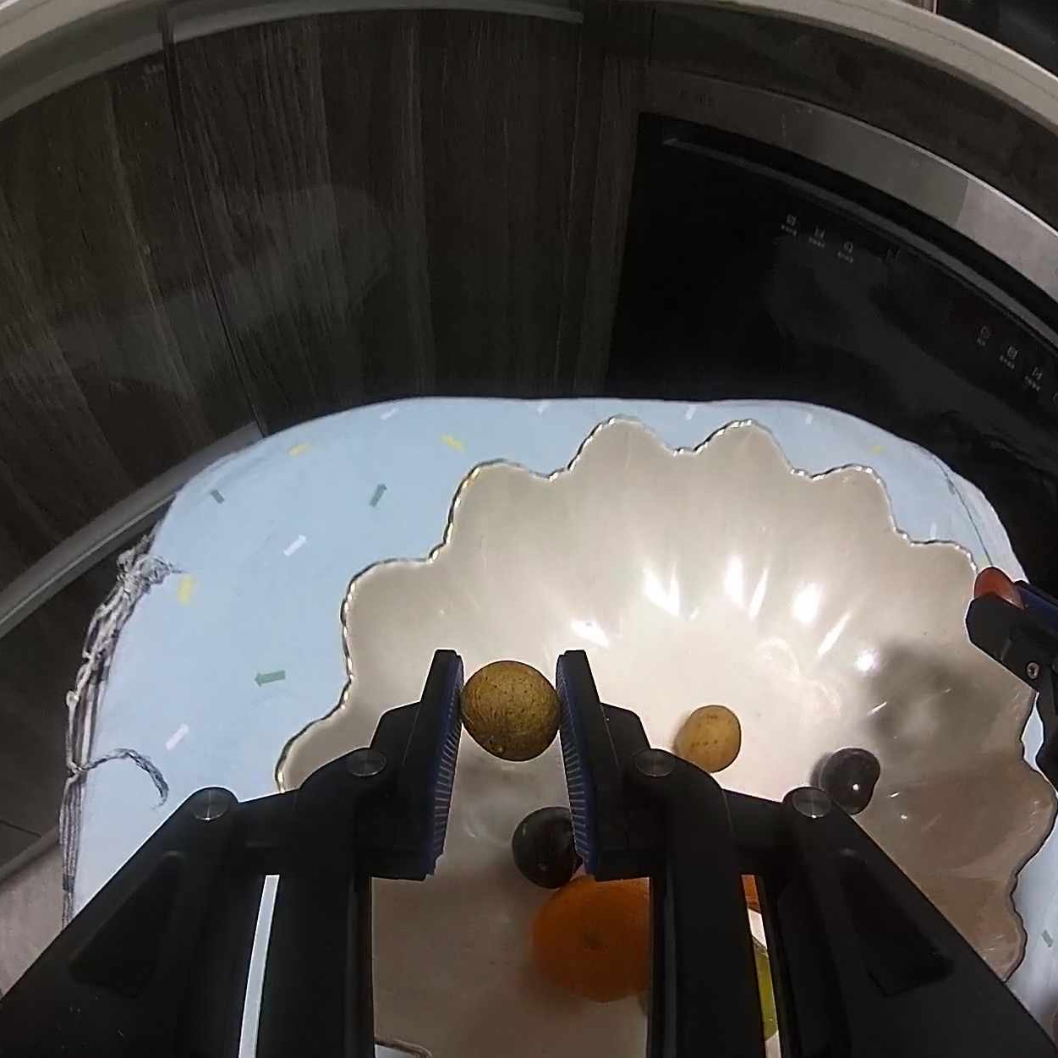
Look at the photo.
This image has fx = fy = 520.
The scalloped white ceramic bowl at <684, 501> is the target. Which way does the speckled tan round fruit at <510, 709> have to move in the image to reach it, right or left?
A. right B. left
A
Seen from the camera, does the scalloped white ceramic bowl at <684, 501> have to move closer or farther to get over to the speckled tan round fruit at <510, 709>?
A. closer B. farther
A
From this view, does the speckled tan round fruit at <510, 709> appear wider than 0.011 metres?
A. No B. Yes
B
Toward the speckled tan round fruit at <510, 709> in the image: is the scalloped white ceramic bowl at <684, 501> moved up or down?
A. down B. up
A
